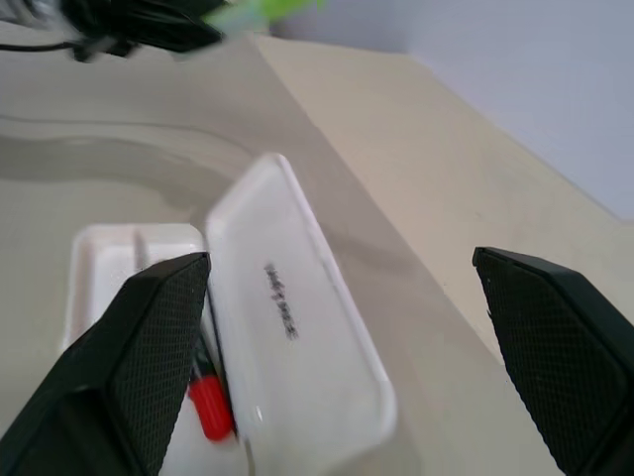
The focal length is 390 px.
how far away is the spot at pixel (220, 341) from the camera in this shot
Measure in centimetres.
25.3 centimetres.
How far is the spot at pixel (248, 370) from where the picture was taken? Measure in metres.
0.238 metres.
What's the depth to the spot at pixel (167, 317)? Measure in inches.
2.9 inches.
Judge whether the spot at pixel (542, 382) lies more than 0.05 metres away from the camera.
Yep.
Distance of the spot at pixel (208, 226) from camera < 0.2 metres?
Nope.
